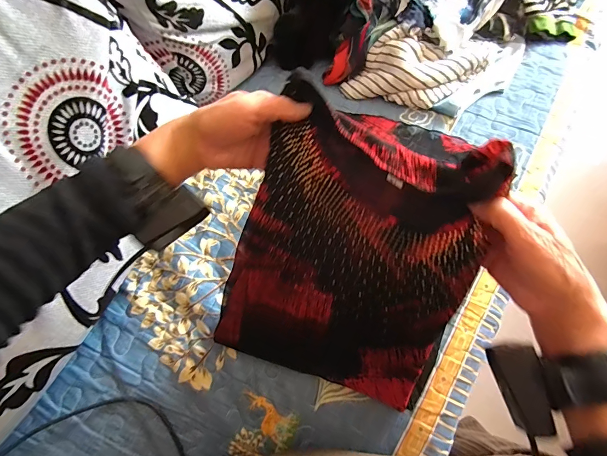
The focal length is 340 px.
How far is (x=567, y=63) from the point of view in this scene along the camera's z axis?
0.58 m

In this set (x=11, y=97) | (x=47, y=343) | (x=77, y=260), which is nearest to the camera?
(x=77, y=260)

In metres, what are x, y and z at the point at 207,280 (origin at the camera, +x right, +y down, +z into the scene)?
(-0.131, 0.072, 0.472)

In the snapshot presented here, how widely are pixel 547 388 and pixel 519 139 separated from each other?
39.5cm

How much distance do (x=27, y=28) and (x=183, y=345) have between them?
38.2 centimetres

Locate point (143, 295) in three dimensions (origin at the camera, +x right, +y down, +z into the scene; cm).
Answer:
(-21.8, 9.2, 47.1)

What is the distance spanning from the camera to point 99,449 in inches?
16.82

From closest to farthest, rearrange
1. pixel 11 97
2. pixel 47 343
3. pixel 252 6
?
pixel 11 97 < pixel 47 343 < pixel 252 6

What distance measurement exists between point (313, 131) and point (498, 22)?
1.581 feet

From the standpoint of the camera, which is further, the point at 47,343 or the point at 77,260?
the point at 47,343

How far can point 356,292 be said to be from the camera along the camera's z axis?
1.147ft

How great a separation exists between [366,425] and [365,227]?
0.914 ft

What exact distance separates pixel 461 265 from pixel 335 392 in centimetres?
24.6

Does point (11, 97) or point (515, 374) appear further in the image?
point (11, 97)

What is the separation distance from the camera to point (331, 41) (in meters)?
0.58

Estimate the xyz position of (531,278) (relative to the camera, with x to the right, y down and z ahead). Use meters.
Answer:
(0.182, 0.040, 0.275)

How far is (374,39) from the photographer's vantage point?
1.772 feet

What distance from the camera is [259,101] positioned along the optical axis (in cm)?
30.2

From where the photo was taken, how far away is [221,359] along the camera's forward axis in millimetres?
447

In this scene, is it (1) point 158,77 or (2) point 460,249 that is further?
(1) point 158,77

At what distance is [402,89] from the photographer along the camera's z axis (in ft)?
1.79

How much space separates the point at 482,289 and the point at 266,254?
29.7 cm

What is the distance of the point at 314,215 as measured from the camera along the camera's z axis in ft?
1.09
